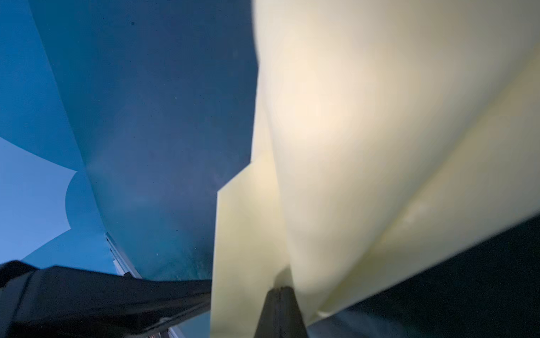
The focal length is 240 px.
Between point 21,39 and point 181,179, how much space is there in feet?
2.039

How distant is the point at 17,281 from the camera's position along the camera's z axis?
0.090 m

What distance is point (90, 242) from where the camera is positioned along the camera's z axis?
23.92 inches

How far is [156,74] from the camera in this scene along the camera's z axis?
129mm

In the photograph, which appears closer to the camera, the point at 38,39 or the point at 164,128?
the point at 164,128

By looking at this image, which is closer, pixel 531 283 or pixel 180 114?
pixel 531 283

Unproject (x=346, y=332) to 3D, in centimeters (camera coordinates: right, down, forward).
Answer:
(2.4, 4.9, 7.6)

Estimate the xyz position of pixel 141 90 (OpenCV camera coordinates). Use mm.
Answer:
(-82, -47, 153)

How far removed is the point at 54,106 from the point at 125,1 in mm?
563

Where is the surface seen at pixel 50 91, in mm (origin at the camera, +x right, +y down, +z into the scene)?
(-480, -158, 525)

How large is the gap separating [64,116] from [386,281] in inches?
27.77

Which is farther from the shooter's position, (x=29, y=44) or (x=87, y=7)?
(x=29, y=44)

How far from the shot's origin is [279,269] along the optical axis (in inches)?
3.52

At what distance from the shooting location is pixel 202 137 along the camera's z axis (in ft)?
0.367

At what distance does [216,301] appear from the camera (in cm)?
9.6

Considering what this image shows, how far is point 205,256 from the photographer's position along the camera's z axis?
0.155m

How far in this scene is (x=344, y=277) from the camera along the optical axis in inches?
2.88

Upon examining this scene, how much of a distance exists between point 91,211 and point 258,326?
27.16 inches

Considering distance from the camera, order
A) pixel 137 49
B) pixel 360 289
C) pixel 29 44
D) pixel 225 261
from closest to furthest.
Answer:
pixel 360 289
pixel 225 261
pixel 137 49
pixel 29 44

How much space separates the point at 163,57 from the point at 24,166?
24.34 inches

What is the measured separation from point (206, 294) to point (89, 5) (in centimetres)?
22.6

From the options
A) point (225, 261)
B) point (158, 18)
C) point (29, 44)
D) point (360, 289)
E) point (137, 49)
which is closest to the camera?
point (360, 289)

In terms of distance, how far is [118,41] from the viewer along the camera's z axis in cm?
16.1
